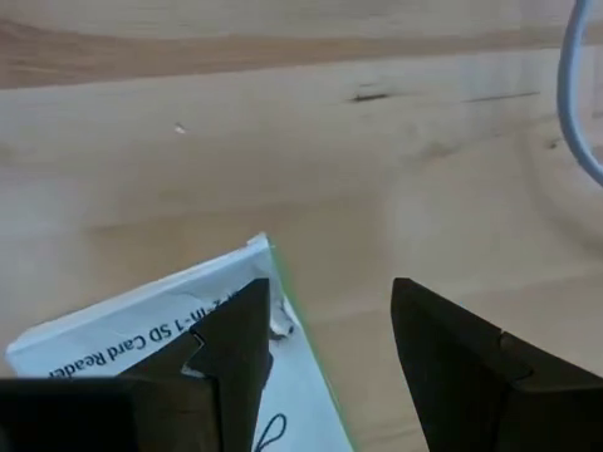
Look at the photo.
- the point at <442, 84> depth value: 14 centimetres
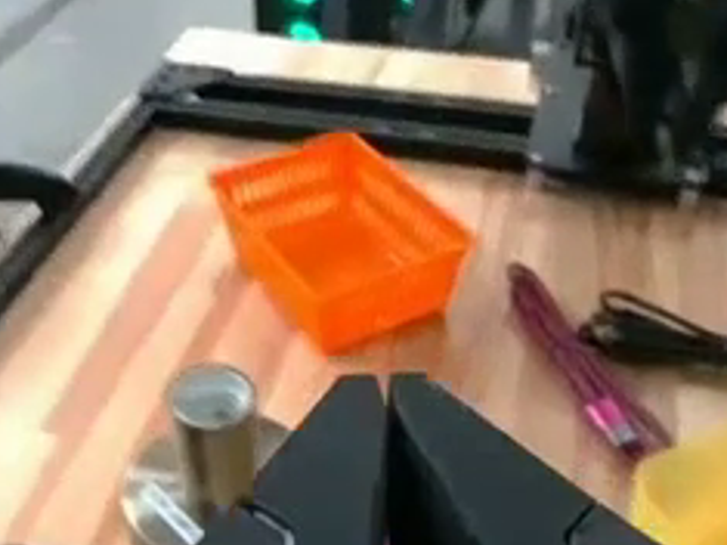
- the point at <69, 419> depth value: 56 centimetres
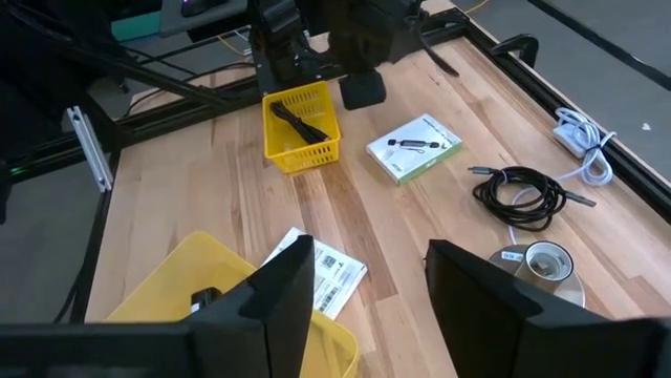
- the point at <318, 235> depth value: 47 centimetres
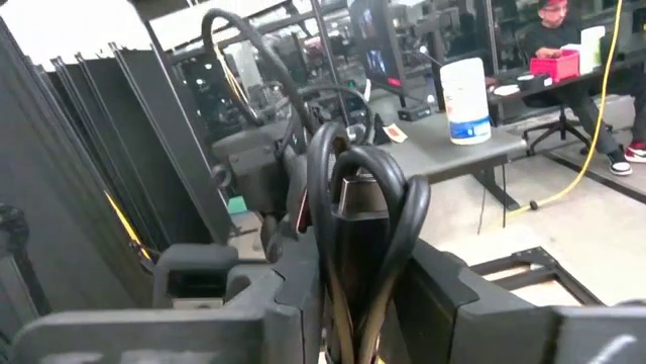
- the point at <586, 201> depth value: 212 centimetres
